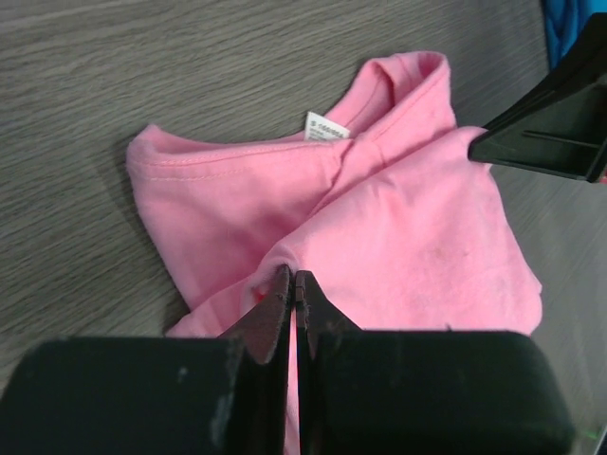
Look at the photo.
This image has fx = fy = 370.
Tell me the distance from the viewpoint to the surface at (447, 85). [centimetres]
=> The surface at (447, 85) sits about 24.8 centimetres away.
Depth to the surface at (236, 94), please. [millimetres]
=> Around 188 millimetres.
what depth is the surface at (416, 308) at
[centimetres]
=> About 22.9 centimetres from the camera.
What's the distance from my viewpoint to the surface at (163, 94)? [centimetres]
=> Approximately 16.8 centimetres.
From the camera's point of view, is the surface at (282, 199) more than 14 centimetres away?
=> yes
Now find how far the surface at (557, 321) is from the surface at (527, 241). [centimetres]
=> Looks like 12.9 centimetres.
